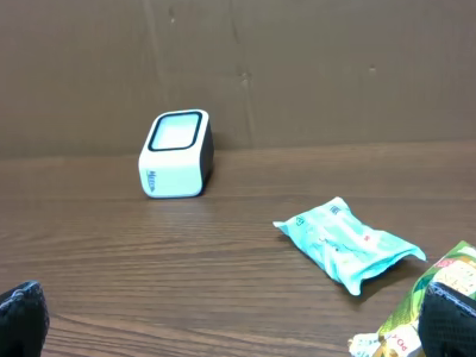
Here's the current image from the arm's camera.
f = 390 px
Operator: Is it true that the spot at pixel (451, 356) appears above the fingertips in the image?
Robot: No
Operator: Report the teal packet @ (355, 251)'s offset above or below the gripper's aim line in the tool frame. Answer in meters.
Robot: down 0.149
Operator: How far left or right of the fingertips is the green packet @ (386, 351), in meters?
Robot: right 0.094
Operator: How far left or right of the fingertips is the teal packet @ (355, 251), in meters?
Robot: right 0.111
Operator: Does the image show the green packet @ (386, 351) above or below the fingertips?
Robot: Below
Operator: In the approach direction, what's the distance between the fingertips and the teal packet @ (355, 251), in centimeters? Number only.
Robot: 21.3
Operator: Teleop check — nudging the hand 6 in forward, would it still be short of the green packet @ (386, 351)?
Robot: No
